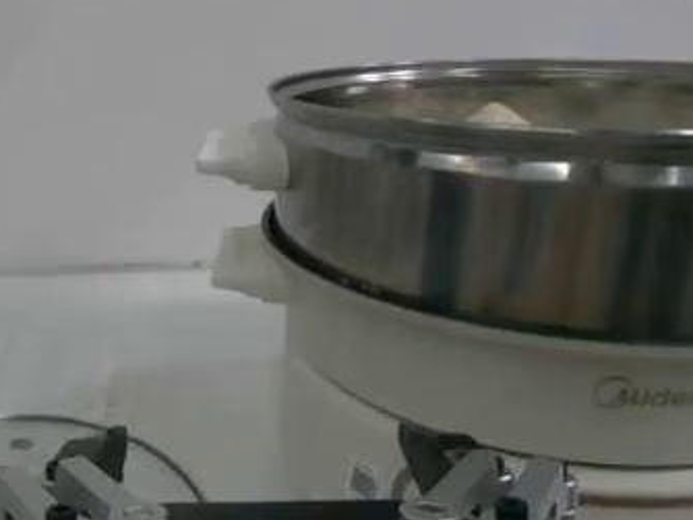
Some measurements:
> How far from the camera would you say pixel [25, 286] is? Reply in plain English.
The photo places pixel [25, 286] at a depth of 64.7 cm.
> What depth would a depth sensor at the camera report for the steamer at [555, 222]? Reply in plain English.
Looking through the camera, the steamer at [555, 222] is about 24.2 cm away.
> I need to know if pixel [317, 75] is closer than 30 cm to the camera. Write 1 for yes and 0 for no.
0
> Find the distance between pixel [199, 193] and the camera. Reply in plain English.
The depth at pixel [199, 193] is 69.0 cm.
